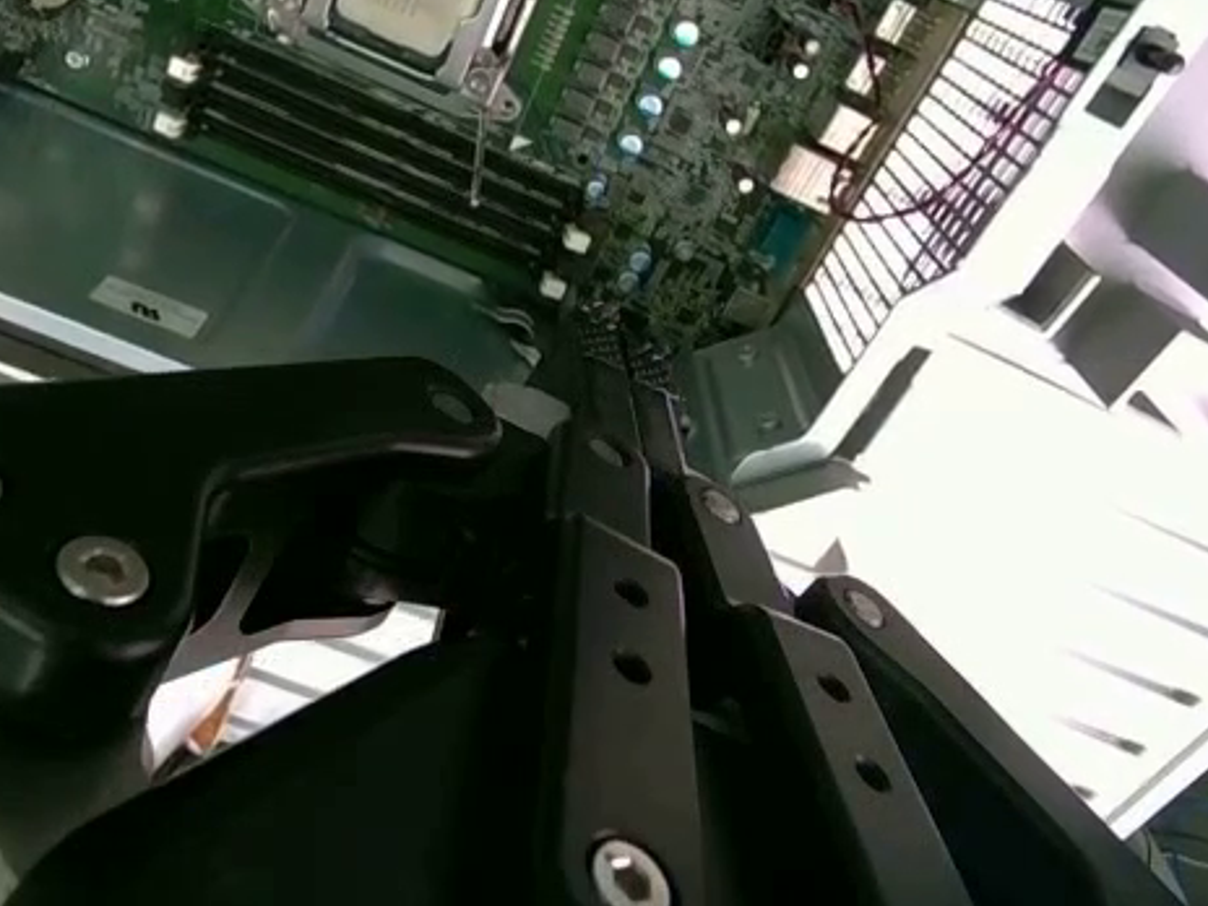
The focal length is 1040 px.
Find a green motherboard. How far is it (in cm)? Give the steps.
Pixel: (665, 35)
Endpoints: (40, 87), (844, 87)
Span in pixels = 844 - 40 = 804 px
Actual span ≈ 28.4 cm
Depth = focal length * actual span / span in pixels = 1040 * 28.4 / 804 = 36.7 cm
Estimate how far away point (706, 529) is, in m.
0.117
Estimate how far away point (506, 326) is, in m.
0.382
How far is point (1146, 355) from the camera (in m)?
0.382
